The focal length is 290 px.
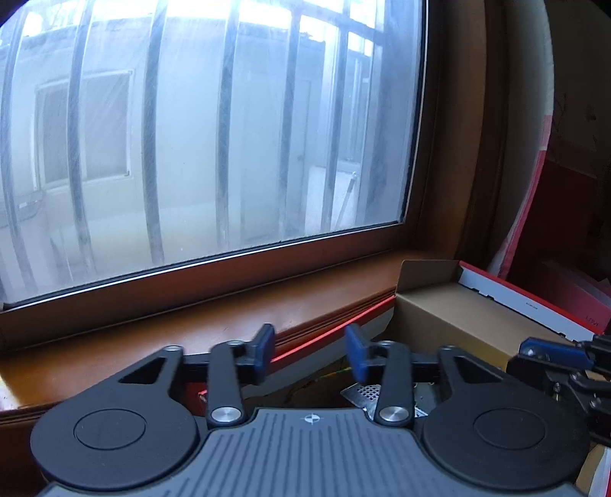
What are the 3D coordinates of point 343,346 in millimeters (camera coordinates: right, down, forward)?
(31, 85, 277)

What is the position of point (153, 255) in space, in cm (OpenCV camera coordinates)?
(-25.0, -0.8, 40.5)

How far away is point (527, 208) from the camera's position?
1.349ft

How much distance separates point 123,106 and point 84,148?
8.0 cm

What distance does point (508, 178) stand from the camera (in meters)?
0.504

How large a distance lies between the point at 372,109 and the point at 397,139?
10.9cm

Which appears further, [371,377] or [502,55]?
[502,55]

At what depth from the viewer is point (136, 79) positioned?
0.928ft

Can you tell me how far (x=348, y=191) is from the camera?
1.985 ft

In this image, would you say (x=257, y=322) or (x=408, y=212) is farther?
(x=408, y=212)

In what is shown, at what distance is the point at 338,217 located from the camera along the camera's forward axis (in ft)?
2.021

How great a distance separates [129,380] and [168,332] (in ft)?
0.711

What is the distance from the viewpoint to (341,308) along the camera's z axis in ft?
1.093

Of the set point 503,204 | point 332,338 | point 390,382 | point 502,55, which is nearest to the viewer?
point 390,382

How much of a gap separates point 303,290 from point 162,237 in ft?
0.778

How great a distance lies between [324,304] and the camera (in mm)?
347

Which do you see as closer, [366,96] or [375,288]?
[375,288]

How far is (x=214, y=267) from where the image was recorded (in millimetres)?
325

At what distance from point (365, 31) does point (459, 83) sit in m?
0.231

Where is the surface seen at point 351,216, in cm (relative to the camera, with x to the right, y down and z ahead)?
(8.8, -9.8, 63.0)

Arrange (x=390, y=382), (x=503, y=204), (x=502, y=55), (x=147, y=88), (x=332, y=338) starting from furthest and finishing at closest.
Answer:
(x=503, y=204), (x=502, y=55), (x=147, y=88), (x=332, y=338), (x=390, y=382)

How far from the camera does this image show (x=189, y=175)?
15.61 inches

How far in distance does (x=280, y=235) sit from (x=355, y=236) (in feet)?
0.509
